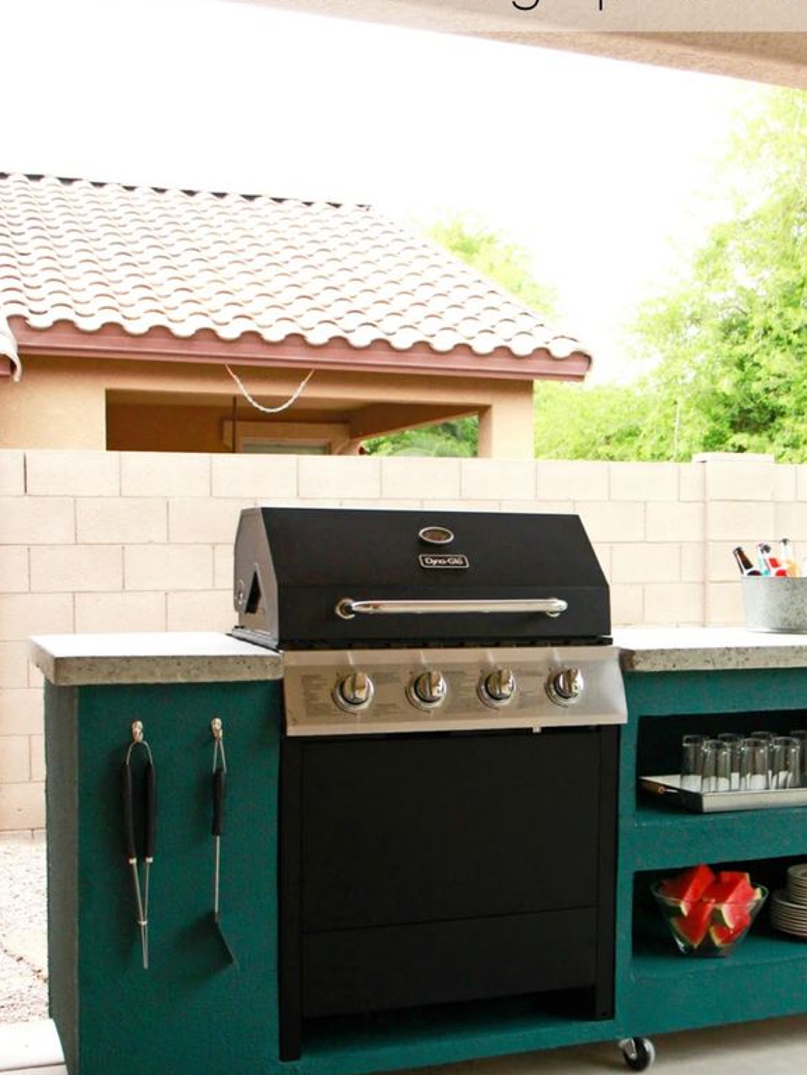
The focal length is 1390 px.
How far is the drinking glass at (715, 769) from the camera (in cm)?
305.9
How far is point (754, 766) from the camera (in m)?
3.090
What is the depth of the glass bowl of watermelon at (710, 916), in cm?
304.7
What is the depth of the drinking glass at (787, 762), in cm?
313.7
